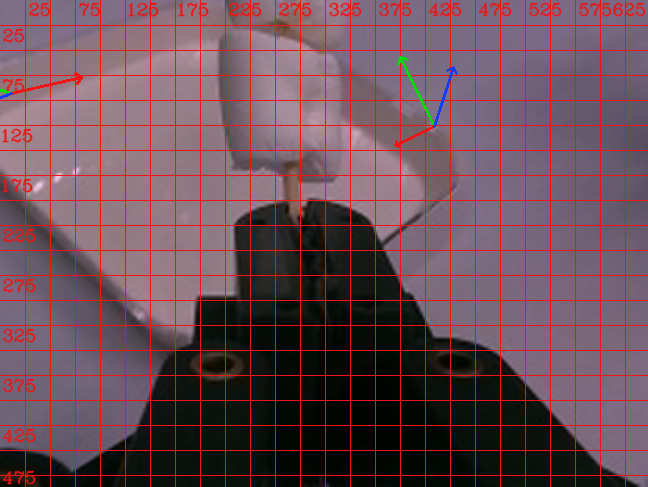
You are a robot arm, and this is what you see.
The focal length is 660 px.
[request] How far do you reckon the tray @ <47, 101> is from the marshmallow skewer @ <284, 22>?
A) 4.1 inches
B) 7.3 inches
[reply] B
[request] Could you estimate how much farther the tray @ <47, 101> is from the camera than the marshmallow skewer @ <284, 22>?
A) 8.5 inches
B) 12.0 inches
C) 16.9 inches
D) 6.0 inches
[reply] D
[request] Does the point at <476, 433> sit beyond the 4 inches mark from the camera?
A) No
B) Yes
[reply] A
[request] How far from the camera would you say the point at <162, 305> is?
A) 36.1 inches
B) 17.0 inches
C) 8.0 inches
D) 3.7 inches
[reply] C
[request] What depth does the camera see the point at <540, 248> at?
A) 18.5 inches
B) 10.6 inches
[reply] B
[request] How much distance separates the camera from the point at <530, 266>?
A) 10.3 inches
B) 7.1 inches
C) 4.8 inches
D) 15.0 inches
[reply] A
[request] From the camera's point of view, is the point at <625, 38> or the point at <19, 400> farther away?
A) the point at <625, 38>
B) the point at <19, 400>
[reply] A
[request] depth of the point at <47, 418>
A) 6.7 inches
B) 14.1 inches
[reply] A
